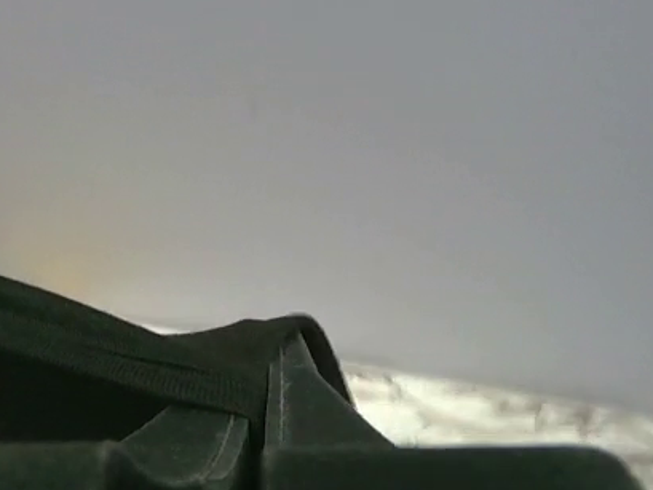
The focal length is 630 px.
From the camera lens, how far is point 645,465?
632mm

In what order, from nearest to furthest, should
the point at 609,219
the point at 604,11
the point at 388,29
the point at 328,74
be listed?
the point at 604,11
the point at 388,29
the point at 328,74
the point at 609,219

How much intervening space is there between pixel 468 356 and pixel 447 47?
352mm

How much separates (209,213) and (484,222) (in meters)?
0.239

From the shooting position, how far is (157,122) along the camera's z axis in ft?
1.627

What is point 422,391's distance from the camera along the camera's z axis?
2.216 ft

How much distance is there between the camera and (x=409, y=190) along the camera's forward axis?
50.2 cm

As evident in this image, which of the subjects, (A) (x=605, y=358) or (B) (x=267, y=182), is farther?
(A) (x=605, y=358)

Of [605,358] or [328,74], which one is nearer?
[328,74]

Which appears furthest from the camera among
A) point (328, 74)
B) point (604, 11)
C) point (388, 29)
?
point (328, 74)

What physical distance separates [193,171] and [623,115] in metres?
0.327

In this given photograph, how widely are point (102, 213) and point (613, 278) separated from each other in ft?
1.511

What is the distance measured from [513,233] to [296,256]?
19.4 cm

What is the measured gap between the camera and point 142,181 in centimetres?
54.8

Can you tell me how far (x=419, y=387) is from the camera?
680mm

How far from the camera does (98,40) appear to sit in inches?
17.64

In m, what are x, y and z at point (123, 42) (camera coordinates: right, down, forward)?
(-0.146, -0.146, 0.445)

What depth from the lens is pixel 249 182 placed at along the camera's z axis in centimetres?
52.6

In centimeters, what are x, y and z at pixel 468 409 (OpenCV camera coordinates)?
(14.9, 17.3, 66.5)

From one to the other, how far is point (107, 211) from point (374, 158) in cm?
26.9

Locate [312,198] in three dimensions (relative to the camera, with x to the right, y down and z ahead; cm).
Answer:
(-1.2, -3.9, 52.7)

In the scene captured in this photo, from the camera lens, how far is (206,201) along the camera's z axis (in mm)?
554

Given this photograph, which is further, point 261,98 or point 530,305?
point 530,305
